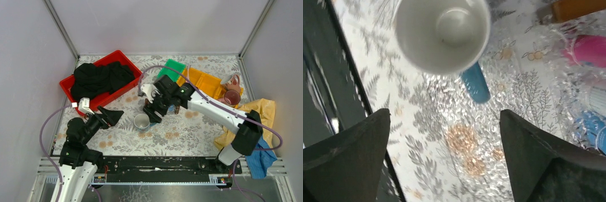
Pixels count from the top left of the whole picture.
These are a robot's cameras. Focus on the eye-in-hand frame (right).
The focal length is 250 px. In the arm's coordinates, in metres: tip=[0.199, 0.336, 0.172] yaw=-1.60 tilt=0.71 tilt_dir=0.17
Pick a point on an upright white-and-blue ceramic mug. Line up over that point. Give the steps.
Upright white-and-blue ceramic mug: at (442, 23)
Spot straight below the gripper: (468, 74)
Offset right in the picture ≈ -0.033 m
Offset up in the picture ≈ 0.063 m
Picture right, in the arm's axes = (cos(yaw), sin(yaw)) = (cos(-1.60), sin(-1.60)) = (-0.029, -1.000)
Picture up, in the arm's axes = (-sin(yaw), cos(yaw)) = (1.000, -0.029)
Move = offset right · picture right + offset up · picture up = -0.033 · (-0.029, -1.000) + 0.063 · (1.000, -0.029) = (0.064, 0.031) m
Target = tip + move = (0.199, 0.336) + (0.064, 0.031) = (0.263, 0.367) m
Distance to move = √(0.064² + 0.031²) = 0.071 m
Lined up already (within 0.02 m)? 0.071 ≥ 0.02, so no
